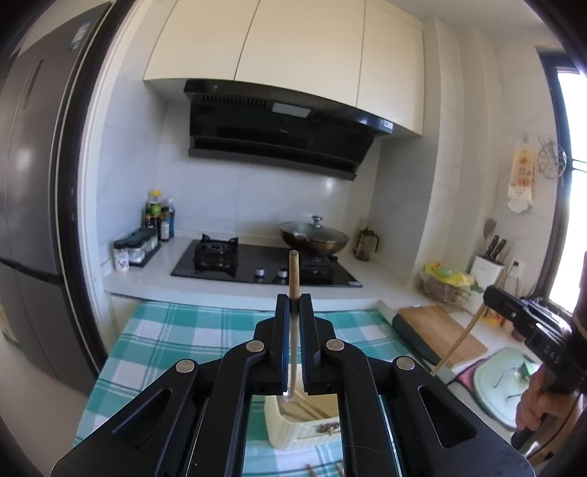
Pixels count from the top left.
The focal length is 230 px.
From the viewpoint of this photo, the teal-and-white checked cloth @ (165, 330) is 53.0 cm away.
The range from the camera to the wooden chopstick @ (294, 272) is 13.5 cm.
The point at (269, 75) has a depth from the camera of 68.1 cm.
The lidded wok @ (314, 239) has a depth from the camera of 89.6 cm.
